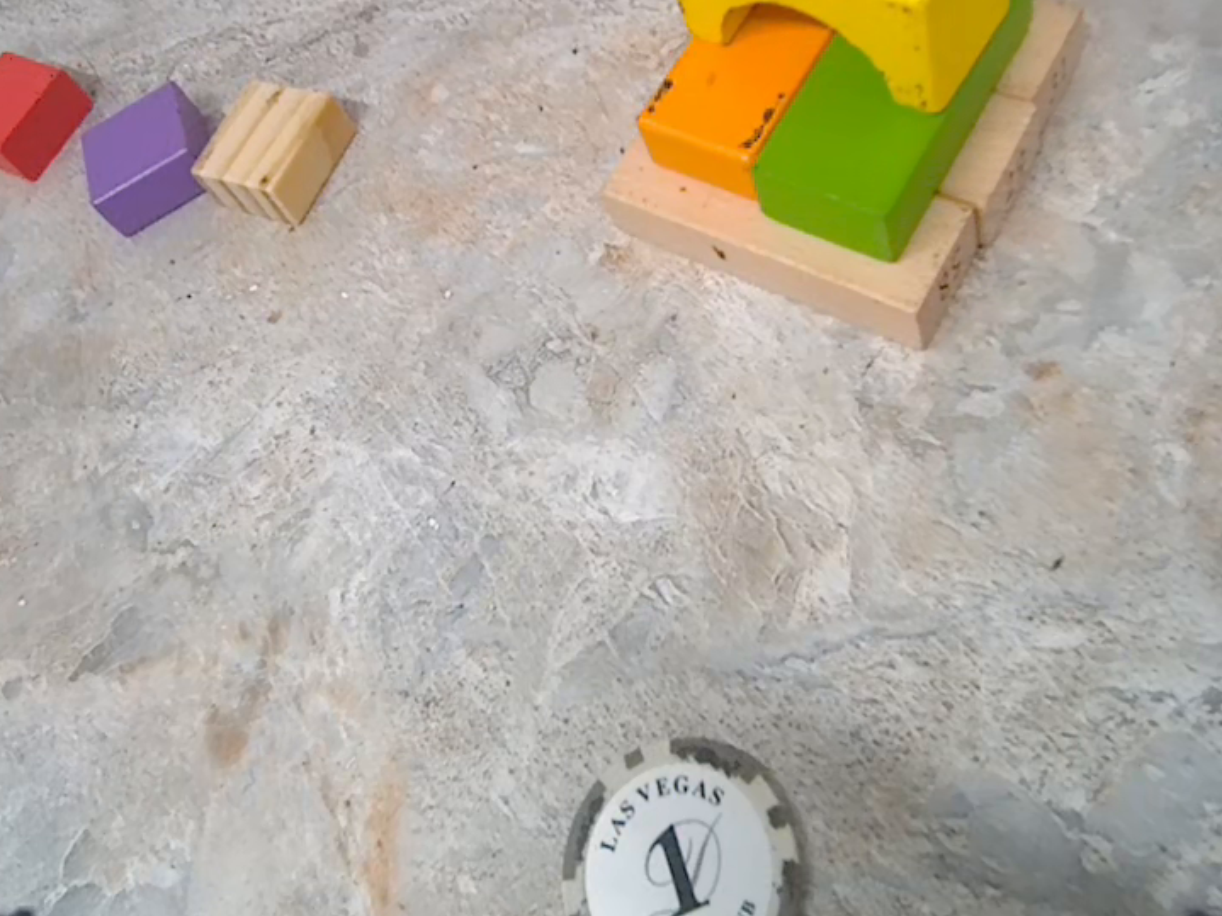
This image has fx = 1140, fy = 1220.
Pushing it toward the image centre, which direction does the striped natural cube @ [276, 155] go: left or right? Right
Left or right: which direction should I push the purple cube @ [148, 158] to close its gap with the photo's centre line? Right
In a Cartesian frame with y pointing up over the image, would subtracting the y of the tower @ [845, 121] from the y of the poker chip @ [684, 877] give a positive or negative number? Negative
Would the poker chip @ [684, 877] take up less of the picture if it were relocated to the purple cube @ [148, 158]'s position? Yes
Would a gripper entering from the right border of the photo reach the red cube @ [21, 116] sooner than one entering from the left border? No
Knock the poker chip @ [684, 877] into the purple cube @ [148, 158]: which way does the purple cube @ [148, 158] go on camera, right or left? Left
